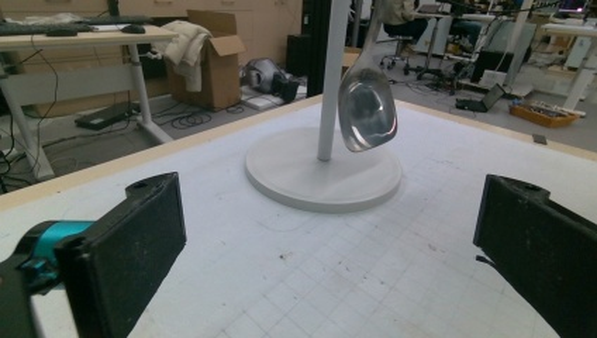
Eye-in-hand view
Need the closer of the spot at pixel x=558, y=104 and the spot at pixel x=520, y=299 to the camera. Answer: The spot at pixel x=520, y=299, I think.
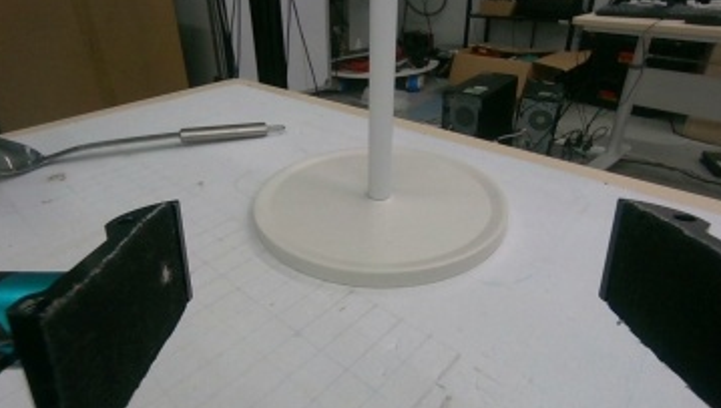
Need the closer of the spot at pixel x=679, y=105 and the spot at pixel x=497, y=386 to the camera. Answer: The spot at pixel x=497, y=386, I think.
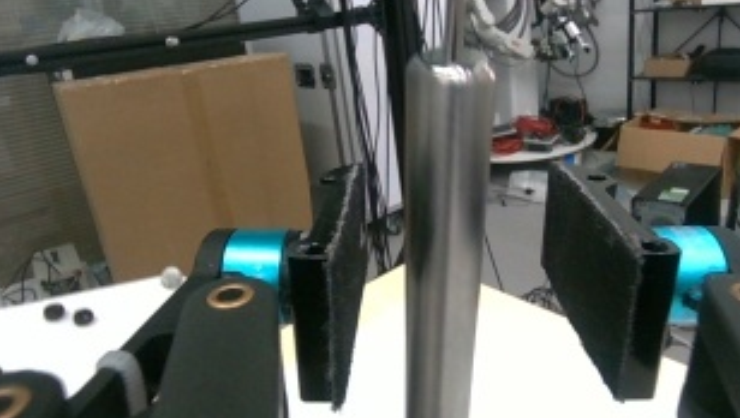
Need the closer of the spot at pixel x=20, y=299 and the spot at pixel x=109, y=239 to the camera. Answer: The spot at pixel x=109, y=239, I think.
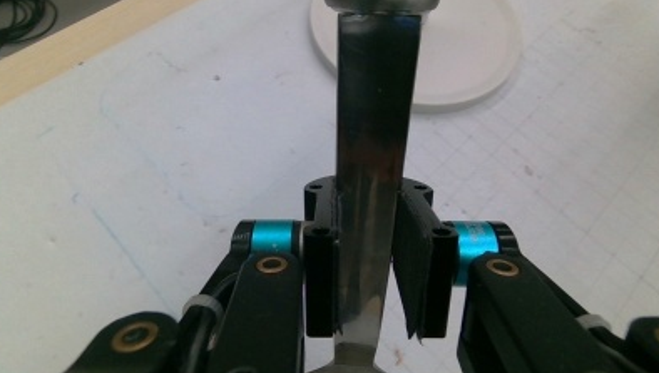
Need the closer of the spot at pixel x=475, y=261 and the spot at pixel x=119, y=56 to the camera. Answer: The spot at pixel x=475, y=261, I think.
